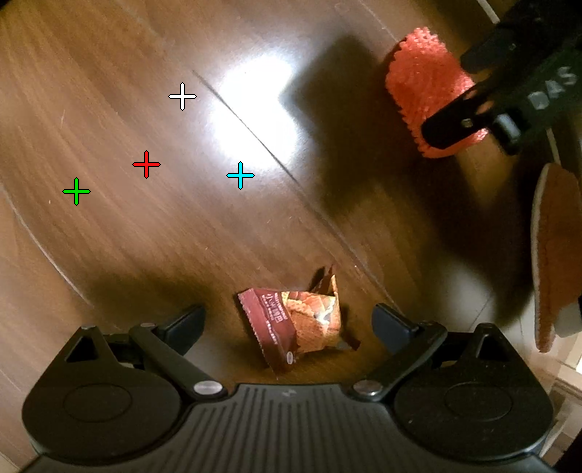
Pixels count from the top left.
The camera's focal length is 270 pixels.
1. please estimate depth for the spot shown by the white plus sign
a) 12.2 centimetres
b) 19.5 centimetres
a
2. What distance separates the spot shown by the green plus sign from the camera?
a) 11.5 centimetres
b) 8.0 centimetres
a
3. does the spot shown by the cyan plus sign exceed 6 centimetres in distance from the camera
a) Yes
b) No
a
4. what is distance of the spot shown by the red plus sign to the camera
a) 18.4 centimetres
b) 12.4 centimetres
b
